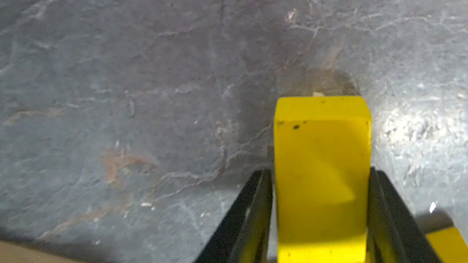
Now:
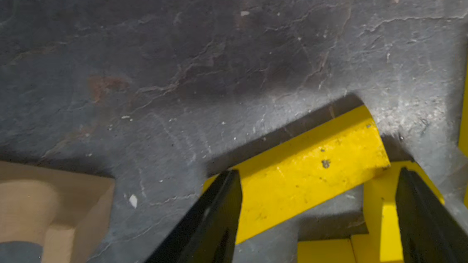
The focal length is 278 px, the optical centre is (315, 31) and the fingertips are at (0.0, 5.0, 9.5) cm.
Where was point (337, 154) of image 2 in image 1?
out of view
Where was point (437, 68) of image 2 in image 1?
out of view
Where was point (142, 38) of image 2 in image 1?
[178, 111]
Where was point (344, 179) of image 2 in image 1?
out of view
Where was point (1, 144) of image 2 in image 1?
out of view
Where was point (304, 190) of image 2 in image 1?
out of view
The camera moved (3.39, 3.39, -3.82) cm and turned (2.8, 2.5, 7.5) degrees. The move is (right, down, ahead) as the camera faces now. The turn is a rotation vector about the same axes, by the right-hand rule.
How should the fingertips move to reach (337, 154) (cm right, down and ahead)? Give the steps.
Same point in image 1: out of view, so can't triangulate
Estimated depth ≈ 13.6 cm
Right of the camera ≈ 1.1 cm
Down from the camera ≈ 5.7 cm
From the fingertips = (right, down, depth) − fingertips = (1.1, 5.7, 13.6) − (0.0, 5.0, 9.5) = (1.1, 0.7, 4.1) cm
Between the fingers? no
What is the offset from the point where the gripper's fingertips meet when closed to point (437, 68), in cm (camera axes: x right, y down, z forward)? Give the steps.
Same point in image 1: out of view, so can't triangulate
Estimated depth ≈ 15.0 cm
Right of the camera = (x − centre x) × depth ÷ focal length = (437 − 315) × 15.0 ÷ 278 = 6.6 cm
Down from the camera = (y − centre y) × depth ÷ focal length = (68 − 31) × 15.0 ÷ 278 = 2.0 cm
From the fingertips = (right, down, depth) − fingertips = (6.6, 2.0, 15.0) − (0.0, 5.0, 9.5) = (6.6, -3.0, 5.5) cm
Between the fingers? no
